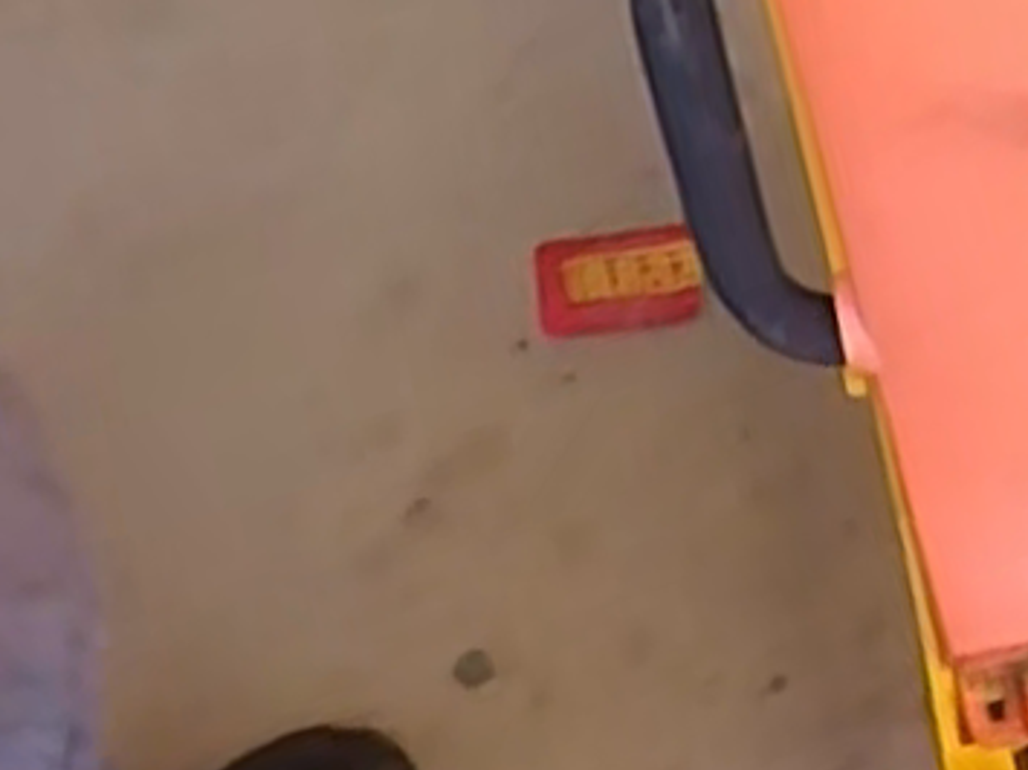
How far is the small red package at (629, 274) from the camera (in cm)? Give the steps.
Endpoints: (535, 293), (702, 272)
True size ≈ 7.1 cm
Size in pixels = sqrt((702 - 535)^2 + (293 - 272)^2) = 168 px
Focal length ≈ 1950 px
Distance from the camera = focal length * true size / size in pixels = 1950 * 7.1 / 168 = 82.4 cm
